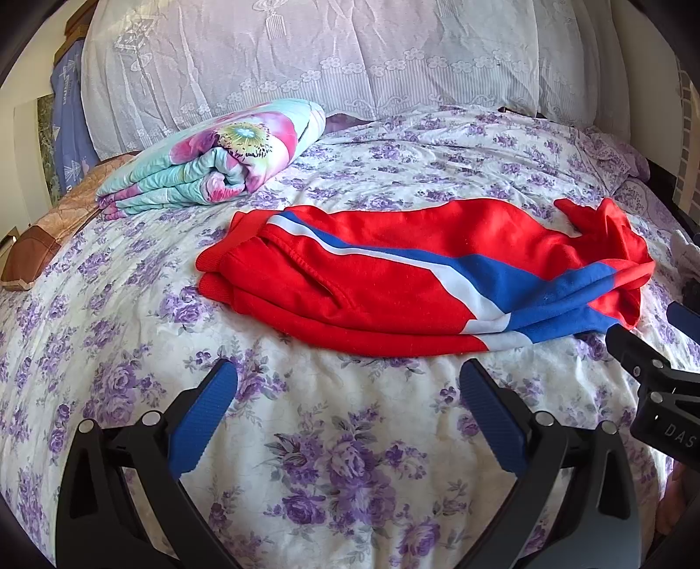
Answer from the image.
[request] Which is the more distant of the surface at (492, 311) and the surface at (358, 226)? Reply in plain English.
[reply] My answer is the surface at (358, 226).
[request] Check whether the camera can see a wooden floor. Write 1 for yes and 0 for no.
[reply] 0
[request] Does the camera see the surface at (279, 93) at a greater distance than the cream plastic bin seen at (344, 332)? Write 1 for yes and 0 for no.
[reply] I don't see a cream plastic bin.
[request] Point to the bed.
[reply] (350, 438)
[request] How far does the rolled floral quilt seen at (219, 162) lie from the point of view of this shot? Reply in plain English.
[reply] Roughly 31.4 cm from the viewpoint.
